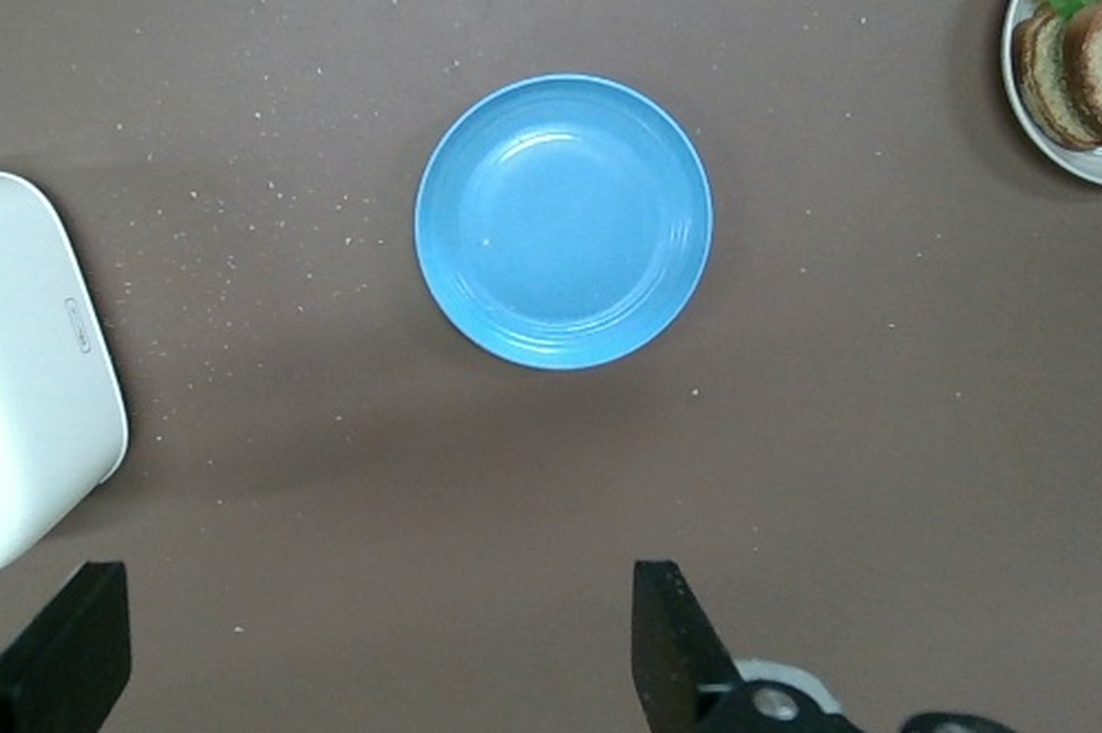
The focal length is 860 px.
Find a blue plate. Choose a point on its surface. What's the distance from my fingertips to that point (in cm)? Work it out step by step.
Where the fingertips would meet: at (384, 580), depth ≈ 16.4 cm
Blue plate: at (566, 190), depth ≈ 58.4 cm
Forward = object depth − fingertip depth = 58.4 − 16.4 = 42.0 cm
Right of the fingertips ≈ 9.8 cm
Down from the fingertips ≈ -10.7 cm
Distance = √(forward² + right² + down²) = √(42.0² + 9.8² + (-10.7)²) = 44.4 cm
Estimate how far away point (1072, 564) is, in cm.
63.0
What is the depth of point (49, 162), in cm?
58.6
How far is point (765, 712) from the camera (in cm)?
10.2
